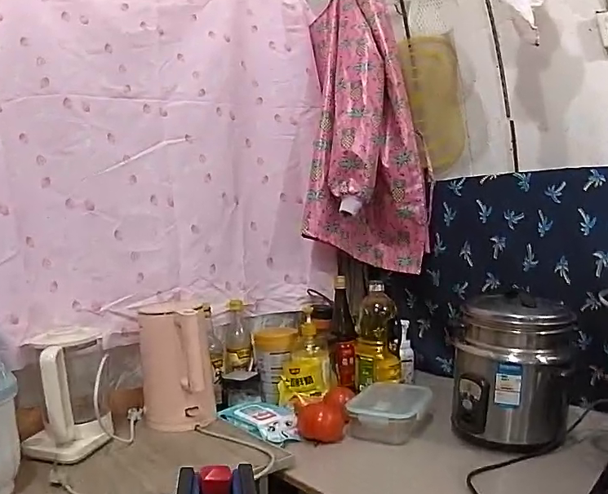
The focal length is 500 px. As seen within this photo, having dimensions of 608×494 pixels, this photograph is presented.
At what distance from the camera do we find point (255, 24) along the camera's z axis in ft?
4.219

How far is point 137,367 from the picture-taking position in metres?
1.032

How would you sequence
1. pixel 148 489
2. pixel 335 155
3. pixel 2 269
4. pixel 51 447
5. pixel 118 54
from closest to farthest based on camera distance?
pixel 148 489 → pixel 51 447 → pixel 2 269 → pixel 118 54 → pixel 335 155

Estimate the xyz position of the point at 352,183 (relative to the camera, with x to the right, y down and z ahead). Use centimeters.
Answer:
(11.7, -15.1, 119.0)

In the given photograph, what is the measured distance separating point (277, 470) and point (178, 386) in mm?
260

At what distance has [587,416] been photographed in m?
0.980

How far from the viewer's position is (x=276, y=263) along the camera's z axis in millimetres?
1318

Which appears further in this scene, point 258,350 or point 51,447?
point 258,350

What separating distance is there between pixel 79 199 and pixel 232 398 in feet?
1.785

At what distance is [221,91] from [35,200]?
0.532 m

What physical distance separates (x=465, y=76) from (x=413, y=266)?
0.545 meters

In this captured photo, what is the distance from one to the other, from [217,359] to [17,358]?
465mm

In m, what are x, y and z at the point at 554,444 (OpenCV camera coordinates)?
(0.495, 0.342, 0.833)

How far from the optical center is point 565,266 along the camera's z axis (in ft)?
3.287

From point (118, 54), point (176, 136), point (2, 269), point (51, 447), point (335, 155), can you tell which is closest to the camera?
point (51, 447)

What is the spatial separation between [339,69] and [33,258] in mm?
867

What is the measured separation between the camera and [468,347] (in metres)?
0.887

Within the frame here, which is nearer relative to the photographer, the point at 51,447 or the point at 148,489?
the point at 148,489

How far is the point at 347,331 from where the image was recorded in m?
1.203

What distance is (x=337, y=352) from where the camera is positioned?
117.2 cm

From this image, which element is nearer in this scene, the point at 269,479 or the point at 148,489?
the point at 148,489

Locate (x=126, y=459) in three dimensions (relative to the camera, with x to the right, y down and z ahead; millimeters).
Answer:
(-307, 365, 785)

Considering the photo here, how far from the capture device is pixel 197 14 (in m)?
1.166
